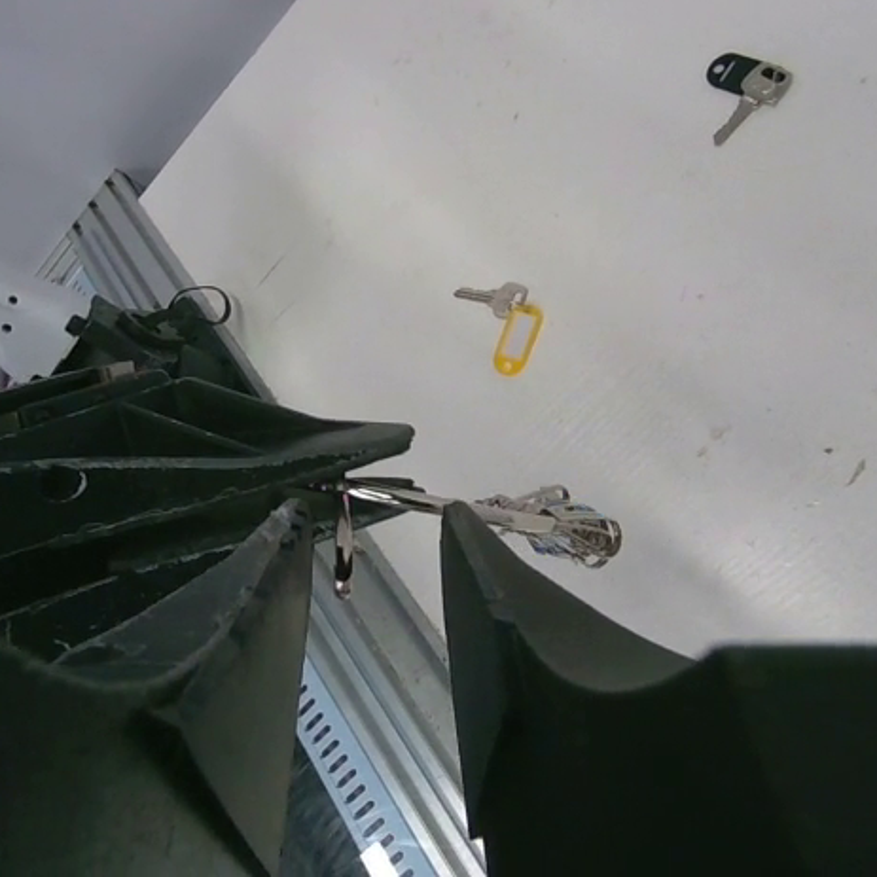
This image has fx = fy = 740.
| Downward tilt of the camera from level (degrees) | 60 |
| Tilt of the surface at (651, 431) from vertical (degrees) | 90 |
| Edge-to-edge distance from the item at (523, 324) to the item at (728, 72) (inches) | 7 |
